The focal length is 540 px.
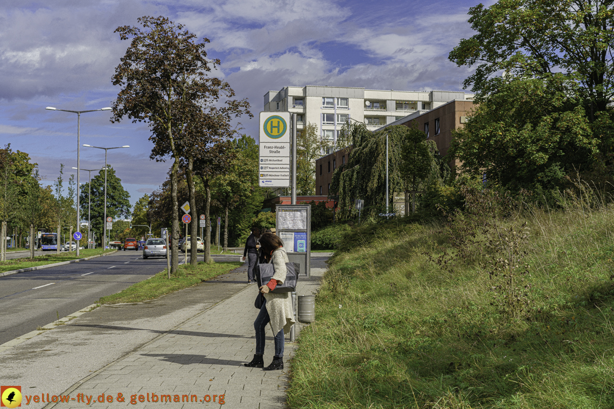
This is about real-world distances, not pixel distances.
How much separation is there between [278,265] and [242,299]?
25.9 feet

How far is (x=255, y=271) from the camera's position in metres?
6.94

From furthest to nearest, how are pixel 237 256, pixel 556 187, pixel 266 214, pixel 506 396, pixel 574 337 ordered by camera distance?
pixel 266 214 → pixel 237 256 → pixel 556 187 → pixel 574 337 → pixel 506 396

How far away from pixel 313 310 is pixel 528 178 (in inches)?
577

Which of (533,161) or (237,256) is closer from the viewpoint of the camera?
(533,161)

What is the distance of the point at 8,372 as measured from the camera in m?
6.53

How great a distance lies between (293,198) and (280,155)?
78cm

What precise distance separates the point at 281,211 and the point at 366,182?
28257 mm

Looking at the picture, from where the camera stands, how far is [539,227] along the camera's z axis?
11.5m

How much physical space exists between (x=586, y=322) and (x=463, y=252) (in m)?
5.23

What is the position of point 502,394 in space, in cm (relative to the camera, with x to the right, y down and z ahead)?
(159, 154, 441)

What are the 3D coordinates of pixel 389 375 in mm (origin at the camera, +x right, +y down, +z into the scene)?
(800, 1666, 5277)

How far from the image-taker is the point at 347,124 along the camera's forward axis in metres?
41.5

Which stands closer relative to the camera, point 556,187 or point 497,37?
point 556,187

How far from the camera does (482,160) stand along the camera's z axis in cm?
2259

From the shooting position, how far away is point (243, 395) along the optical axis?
5.37 meters

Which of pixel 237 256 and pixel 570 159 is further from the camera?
pixel 237 256

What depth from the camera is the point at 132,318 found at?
37.0 ft

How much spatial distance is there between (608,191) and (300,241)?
10107mm

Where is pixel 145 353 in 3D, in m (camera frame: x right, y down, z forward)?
(-2.24, 2.07, 7.51)

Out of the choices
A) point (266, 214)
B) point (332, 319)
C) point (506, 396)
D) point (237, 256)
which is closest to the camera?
point (506, 396)

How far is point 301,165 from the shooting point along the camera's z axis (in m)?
79.2

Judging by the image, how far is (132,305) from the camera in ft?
44.5
